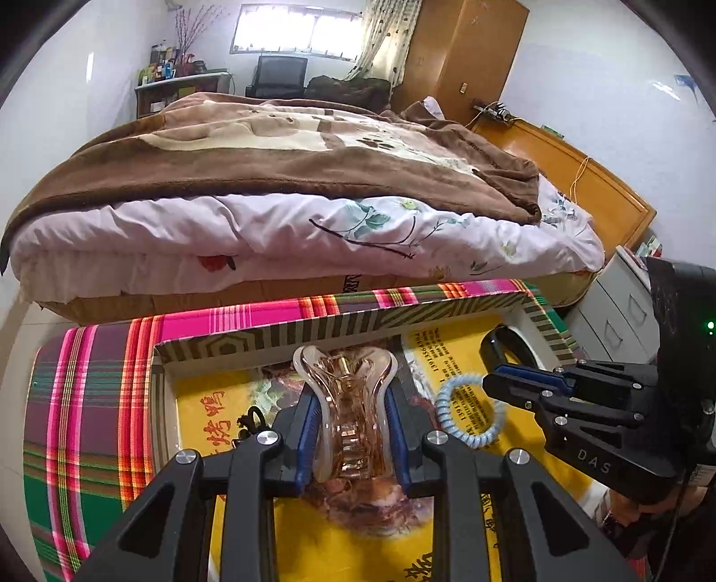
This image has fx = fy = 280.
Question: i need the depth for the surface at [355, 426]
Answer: approx. 10.5 cm

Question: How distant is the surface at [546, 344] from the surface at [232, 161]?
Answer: approx. 61.7 cm

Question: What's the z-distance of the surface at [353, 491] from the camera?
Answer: approx. 13.0 cm

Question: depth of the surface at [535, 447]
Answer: approx. 16.6 cm

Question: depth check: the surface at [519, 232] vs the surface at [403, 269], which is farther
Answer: the surface at [519, 232]

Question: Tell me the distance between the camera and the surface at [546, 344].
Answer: approx. 23.0 cm

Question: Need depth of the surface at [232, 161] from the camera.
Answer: approx. 46.9 cm

